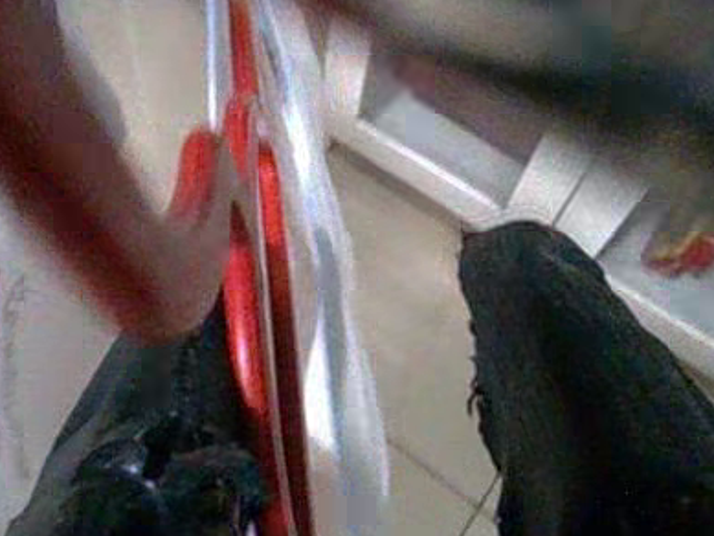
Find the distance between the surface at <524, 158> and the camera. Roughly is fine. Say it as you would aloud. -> Ninety-five centimetres
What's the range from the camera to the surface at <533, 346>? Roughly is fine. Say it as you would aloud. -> Eight centimetres
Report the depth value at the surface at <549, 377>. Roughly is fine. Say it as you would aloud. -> Seven centimetres
